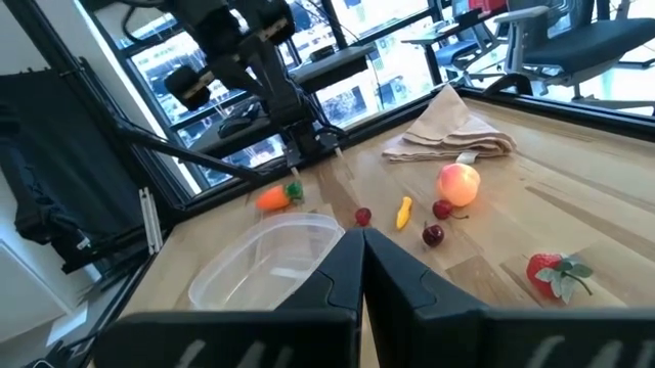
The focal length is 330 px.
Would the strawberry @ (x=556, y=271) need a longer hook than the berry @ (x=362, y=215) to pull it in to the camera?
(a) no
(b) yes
(a)

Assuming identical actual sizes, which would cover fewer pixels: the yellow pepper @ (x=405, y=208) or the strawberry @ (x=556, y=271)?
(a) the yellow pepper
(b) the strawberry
(a)

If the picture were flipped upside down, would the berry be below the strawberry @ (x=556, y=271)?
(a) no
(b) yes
(b)

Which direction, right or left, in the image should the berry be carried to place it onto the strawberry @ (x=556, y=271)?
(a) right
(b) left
(a)

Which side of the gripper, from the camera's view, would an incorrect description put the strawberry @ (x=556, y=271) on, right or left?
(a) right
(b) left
(b)

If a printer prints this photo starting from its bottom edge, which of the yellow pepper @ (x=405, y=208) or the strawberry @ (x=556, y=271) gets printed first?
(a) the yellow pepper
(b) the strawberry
(b)

